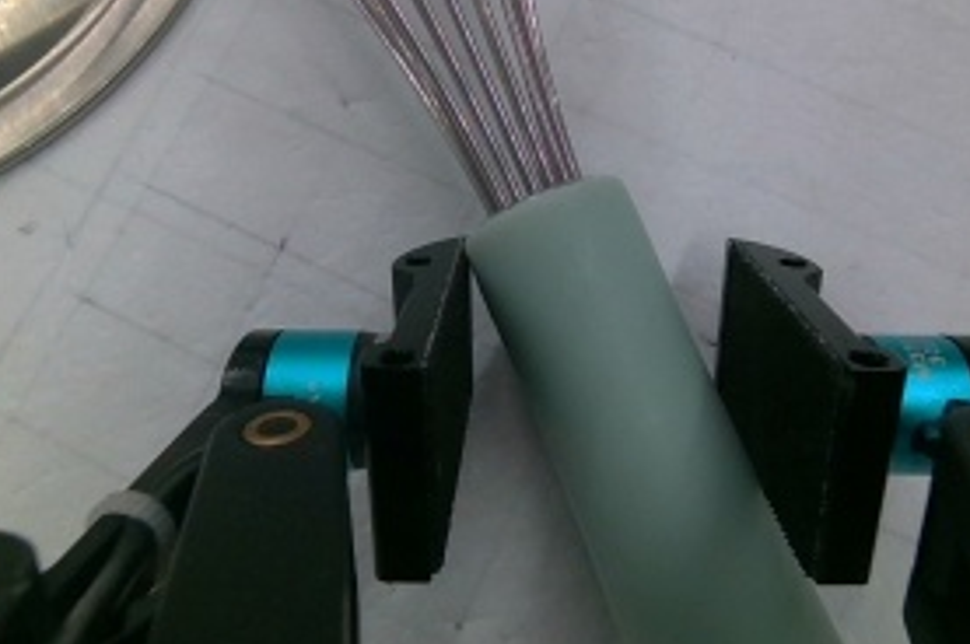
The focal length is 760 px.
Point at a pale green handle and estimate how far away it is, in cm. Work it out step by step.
Location: (712, 603)
Endpoints: (568, 499), (726, 424)
Span in the image = √((726 − 568)² + (499 − 424)²) = 175 px
Physical span ≈ 1.9 cm
Depth = focal length × physical span ÷ span in the image = 760 × 1.9 ÷ 175 = 8.3 cm
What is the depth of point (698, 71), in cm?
12.2
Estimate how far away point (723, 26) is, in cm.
12.3
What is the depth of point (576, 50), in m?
0.12
